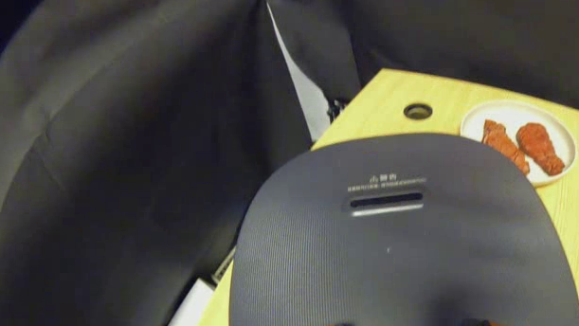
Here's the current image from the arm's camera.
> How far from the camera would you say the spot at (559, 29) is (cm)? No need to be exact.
About 33 cm.
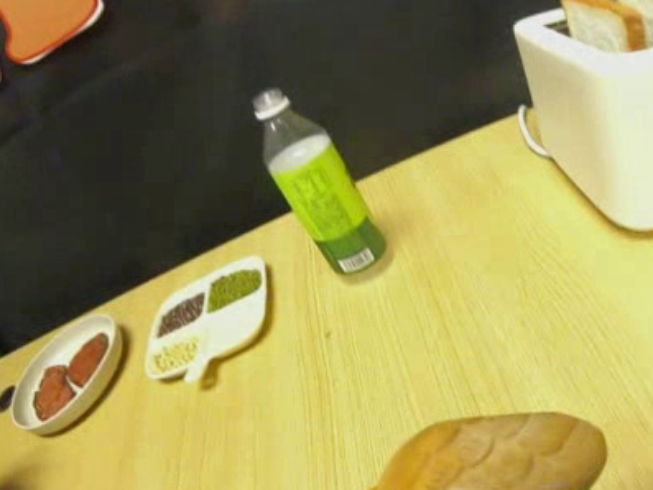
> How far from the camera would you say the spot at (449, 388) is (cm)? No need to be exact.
About 33 cm.
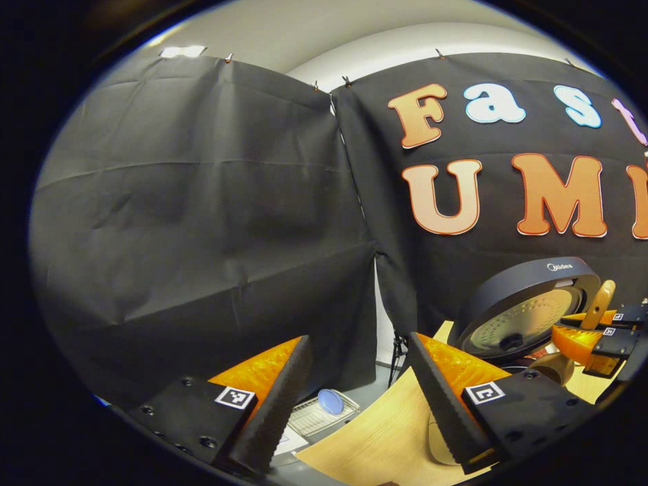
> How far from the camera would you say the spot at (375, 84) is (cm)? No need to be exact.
About 84 cm.
